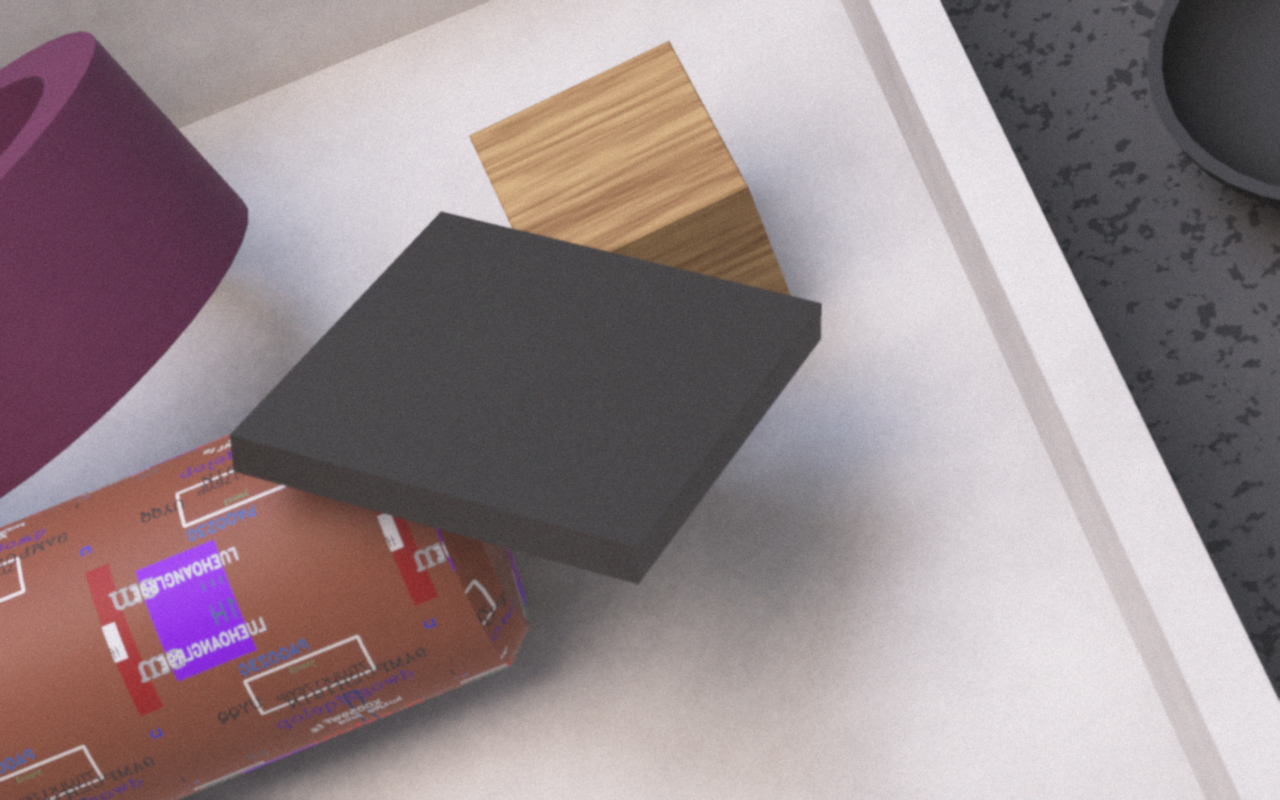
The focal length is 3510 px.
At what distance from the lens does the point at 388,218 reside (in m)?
0.781

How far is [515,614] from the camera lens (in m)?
0.672

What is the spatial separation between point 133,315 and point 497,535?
11.1 cm

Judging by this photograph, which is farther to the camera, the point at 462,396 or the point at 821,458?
the point at 821,458

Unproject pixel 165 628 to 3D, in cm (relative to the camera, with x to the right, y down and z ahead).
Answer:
(-8.9, 4.3, 65.7)

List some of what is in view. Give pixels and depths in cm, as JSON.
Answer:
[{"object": "tile", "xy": [531, 394], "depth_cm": 65.0}]

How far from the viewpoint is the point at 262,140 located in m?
0.806

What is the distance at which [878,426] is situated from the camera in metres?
0.710

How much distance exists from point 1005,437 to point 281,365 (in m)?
0.164

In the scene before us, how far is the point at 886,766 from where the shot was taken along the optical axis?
0.663 m

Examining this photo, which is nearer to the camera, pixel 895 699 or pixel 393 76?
pixel 895 699

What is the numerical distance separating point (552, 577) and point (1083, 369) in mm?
141

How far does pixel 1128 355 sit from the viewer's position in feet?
2.320

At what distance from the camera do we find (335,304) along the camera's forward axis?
770mm

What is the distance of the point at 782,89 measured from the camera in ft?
2.529

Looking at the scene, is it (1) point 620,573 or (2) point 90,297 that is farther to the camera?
(2) point 90,297

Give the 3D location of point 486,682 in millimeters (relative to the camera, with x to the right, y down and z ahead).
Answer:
(-31, 56, 700)

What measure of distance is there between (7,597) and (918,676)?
174 millimetres
